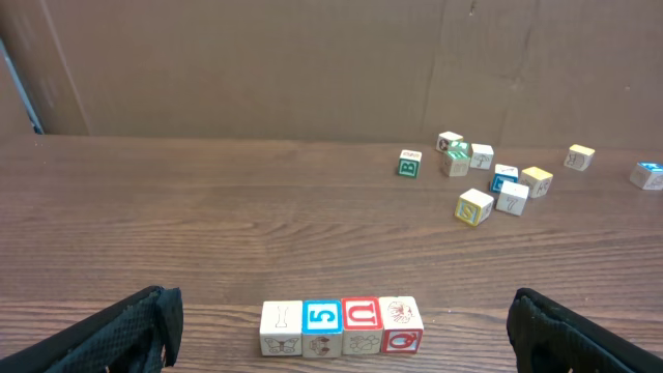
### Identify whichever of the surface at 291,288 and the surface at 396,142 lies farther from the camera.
The surface at 396,142.

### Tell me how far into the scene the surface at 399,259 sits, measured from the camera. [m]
~0.352 m.

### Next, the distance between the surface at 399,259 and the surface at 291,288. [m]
~0.116 m.

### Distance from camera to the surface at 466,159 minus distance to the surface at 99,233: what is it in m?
~0.127 m.

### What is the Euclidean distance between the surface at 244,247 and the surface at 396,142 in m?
~0.370 m.

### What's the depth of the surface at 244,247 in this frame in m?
~0.364 m.

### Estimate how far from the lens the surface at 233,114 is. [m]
~0.613 m.

